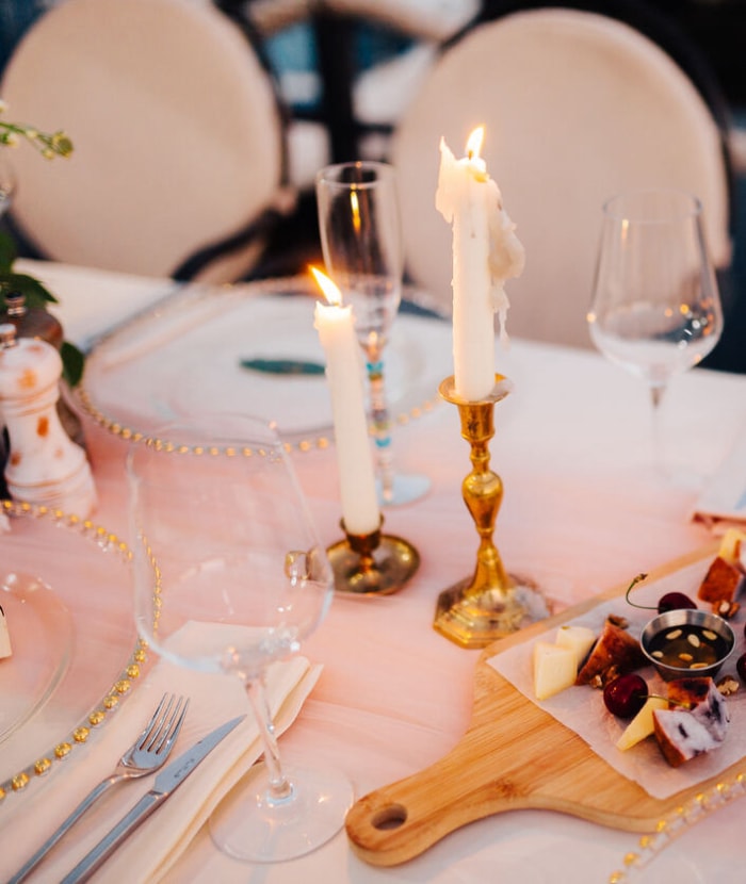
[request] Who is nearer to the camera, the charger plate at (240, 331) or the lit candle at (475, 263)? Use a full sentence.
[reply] Between the charger plate at (240, 331) and the lit candle at (475, 263), the lens is nearest to the lit candle.
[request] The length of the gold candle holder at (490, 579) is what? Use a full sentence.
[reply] Judging from the image, the gold candle holder at (490, 579) is about 16.1 cm long.
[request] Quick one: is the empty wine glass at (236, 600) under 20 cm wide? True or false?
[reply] True
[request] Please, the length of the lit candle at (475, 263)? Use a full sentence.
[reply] The estimated length of the lit candle at (475, 263) is 14.6 cm.
